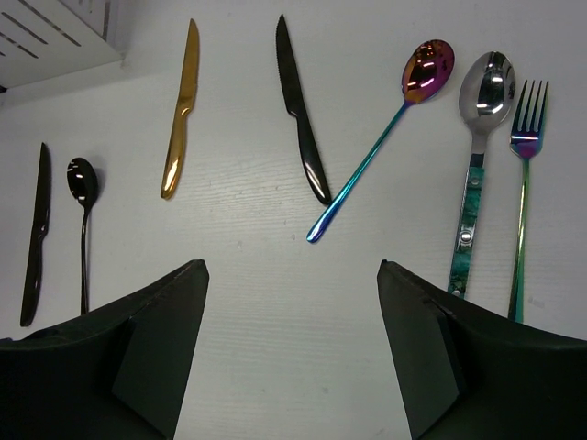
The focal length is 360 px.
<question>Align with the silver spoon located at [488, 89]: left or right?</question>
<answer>right</answer>
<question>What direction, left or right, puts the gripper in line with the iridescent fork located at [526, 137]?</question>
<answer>right</answer>
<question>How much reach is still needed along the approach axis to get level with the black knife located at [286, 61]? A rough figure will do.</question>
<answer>28 centimeters</answer>
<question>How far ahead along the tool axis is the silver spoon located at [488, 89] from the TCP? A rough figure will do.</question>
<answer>19 centimeters</answer>
